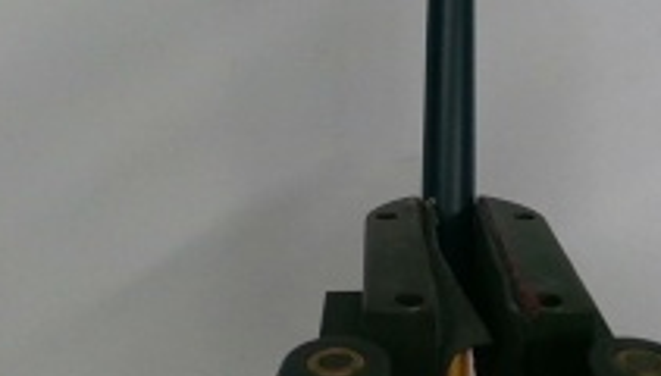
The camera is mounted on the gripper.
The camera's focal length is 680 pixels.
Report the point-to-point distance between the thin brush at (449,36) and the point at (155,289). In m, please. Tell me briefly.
Around 0.089 m.
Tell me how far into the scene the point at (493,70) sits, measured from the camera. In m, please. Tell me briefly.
Depth: 0.147 m.
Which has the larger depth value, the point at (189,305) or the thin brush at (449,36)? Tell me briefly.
The point at (189,305), I'd say.
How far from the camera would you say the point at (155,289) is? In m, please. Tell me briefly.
Close to 0.149 m.
